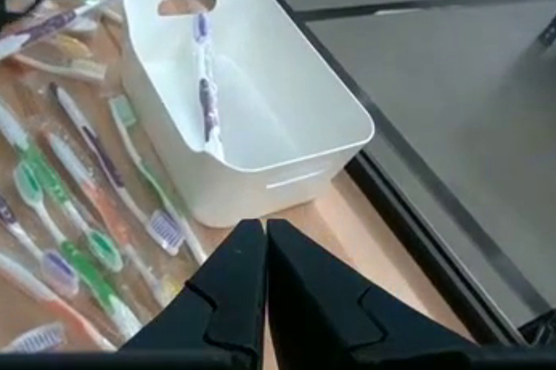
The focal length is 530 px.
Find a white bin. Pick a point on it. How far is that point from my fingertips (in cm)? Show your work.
Where the fingertips would meet: pixel (274, 245), depth ≈ 10.9 cm
White bin: pixel (298, 127), depth ≈ 44.7 cm
Ahead = object depth - fingertip depth = 44.7 - 10.9 = 33.8 cm
Right of the fingertips ≈ 5.3 cm
Down from the fingertips ≈ -4.3 cm
Total distance = √(ahead² + right² + down²) = √(33.8² + 5.3² + (-4.3)²) = 34.5 cm
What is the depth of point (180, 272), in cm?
34.8
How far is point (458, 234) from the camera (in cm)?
161.2
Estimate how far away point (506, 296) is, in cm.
149.9
